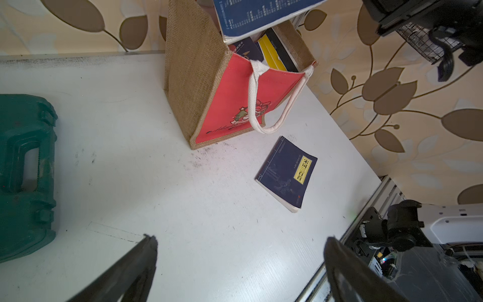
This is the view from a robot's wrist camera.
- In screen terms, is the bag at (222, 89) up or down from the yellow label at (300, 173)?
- up
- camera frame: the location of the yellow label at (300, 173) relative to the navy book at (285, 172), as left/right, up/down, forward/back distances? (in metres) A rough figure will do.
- 0.05 m to the right, then 0.00 m down, then 0.02 m forward
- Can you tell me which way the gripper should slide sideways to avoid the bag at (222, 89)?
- right
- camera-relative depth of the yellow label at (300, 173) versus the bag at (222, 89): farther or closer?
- farther
